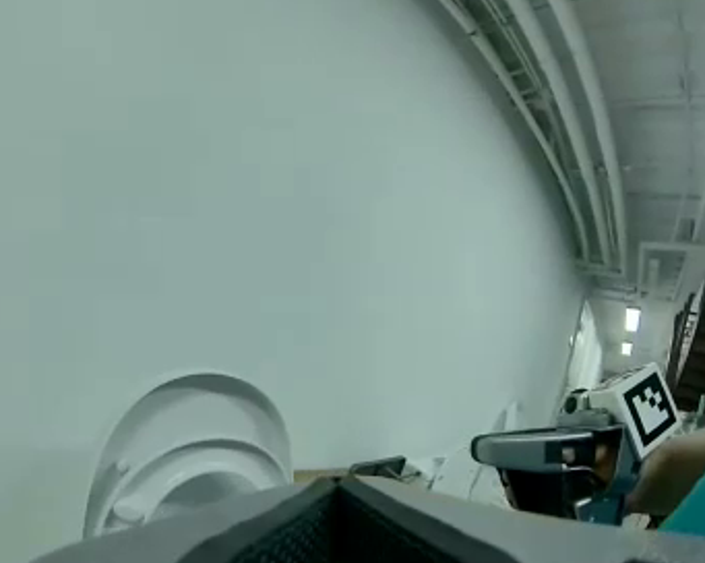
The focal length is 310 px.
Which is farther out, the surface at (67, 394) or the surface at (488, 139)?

the surface at (488, 139)

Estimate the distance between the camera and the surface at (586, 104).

56.7 in

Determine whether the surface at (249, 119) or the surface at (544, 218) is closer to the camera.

the surface at (249, 119)

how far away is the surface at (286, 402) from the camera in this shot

31.9 in

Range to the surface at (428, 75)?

46.1 in

